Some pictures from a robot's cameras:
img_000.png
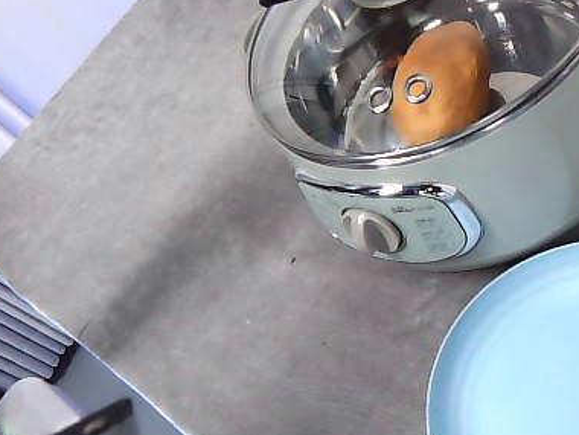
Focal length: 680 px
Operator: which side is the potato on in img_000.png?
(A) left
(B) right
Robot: (B)
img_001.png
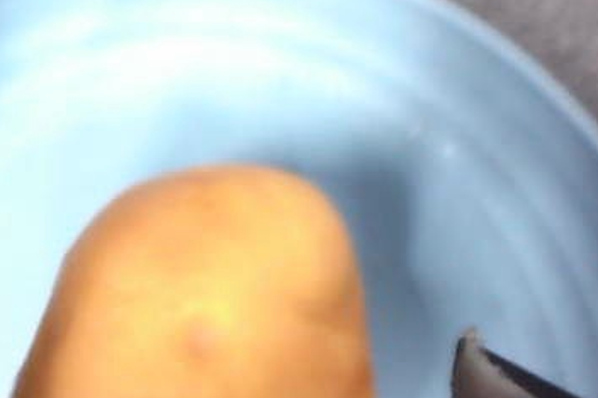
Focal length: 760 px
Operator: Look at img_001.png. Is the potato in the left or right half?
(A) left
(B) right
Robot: (A)
